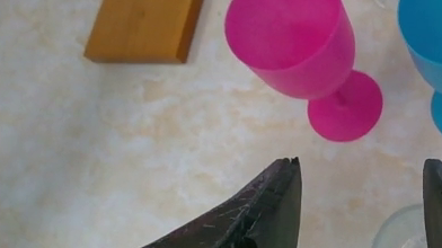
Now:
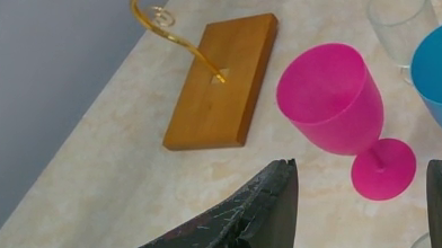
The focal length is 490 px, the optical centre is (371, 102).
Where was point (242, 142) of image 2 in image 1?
[183, 60]
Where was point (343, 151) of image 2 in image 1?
[305, 97]
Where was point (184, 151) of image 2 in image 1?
[110, 64]
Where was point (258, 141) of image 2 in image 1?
[199, 59]
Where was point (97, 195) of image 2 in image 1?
[2, 108]
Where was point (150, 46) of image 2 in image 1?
out of view
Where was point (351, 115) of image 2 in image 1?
[320, 62]
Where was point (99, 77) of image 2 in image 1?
out of view
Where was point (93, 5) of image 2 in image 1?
out of view
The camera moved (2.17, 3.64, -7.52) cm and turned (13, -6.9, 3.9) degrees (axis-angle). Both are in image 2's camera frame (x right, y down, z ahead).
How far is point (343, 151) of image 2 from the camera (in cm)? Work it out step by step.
Match in image 1: (305, 97)
Lens distortion: small
Without the rotation = (305, 97) rotated by (-13, 6.9, -3.9) degrees = (367, 212)
Disparity in y = 212 − 151 = 61 px
Pixels from centre = 212 − 102 = 110 px
Depth = (focal length × move down − pixels from centre × move ahead) / disparity = (490 × 3.64 − 110 × (-7.52)) / 61 = (1783.6 − (-827.2)) / 61 = 2610.8 / 61 = 42.8 cm
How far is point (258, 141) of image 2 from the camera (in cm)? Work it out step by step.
Match in image 1: (199, 59)
Lens distortion: small
Without the rotation = (199, 59) rotated by (-13, 6.9, -3.9) degrees = (263, 180)
Disparity in y = 180 − 141 = 39 px
Pixels from centre = 180 − 102 = 78 px
Depth = (focal length × move down − pixels from centre × move ahead) / disparity = (490 × 3.64 − 78 × (-7.52)) / 39 = (1783.6 − (-586.56)) / 39 = 2370.16 / 39 = 60.8 cm
